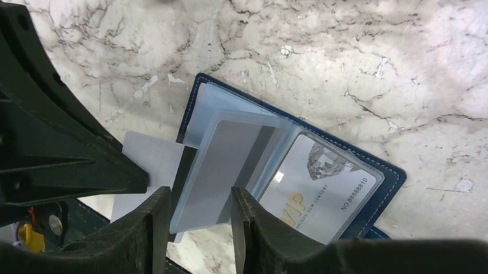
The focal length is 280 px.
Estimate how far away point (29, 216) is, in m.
0.41
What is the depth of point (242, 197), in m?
0.12
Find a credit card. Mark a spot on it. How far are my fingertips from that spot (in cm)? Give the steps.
Where the fingertips would meet: pixel (201, 192), depth ~ 14.9 cm
Credit card: pixel (322, 186), depth ~ 18.1 cm
Ahead = object depth - fingertip depth = 18.1 - 14.9 = 3.2 cm
Right of the fingertips ~ 7.6 cm
Down from the fingertips ~ 0.0 cm
Straight-line distance = sqrt(ahead**2 + right**2 + down**2) = sqrt(3.2**2 + 7.6**2 + 0.0**2) = 8.2 cm
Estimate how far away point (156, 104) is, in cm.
25.6
